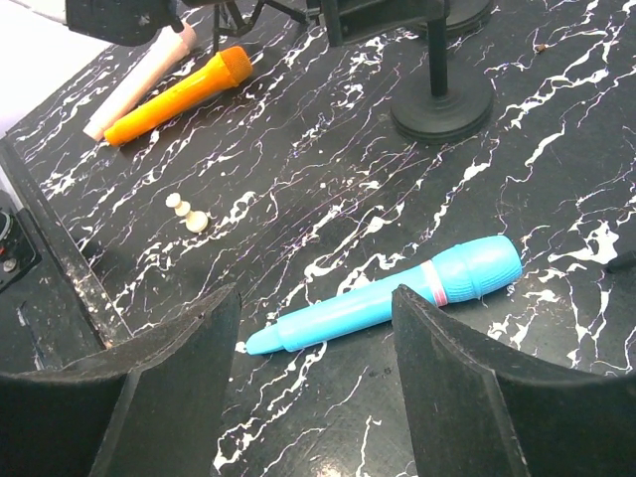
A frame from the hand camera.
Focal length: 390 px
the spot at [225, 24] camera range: 59.0cm
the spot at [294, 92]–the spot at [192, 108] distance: 16.0cm
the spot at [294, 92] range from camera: 51.4cm
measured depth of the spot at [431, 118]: 40.6cm
